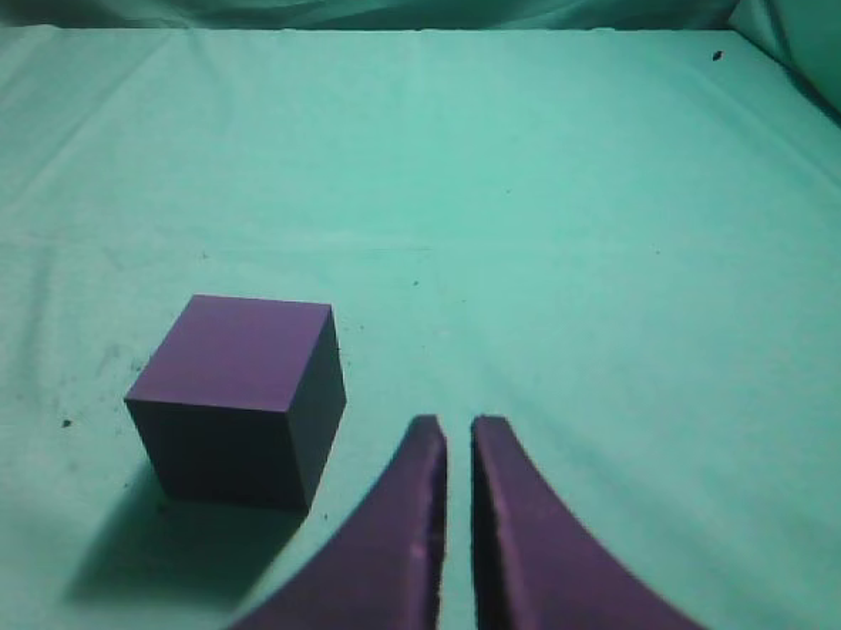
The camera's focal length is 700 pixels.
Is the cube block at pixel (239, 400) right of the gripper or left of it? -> Left.
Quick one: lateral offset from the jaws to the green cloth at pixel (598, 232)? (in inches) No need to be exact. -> 3 in right.
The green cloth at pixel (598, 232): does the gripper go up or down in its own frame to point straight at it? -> Down.
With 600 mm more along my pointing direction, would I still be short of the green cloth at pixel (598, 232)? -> No.
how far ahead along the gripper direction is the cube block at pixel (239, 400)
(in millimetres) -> Approx. 87 mm.
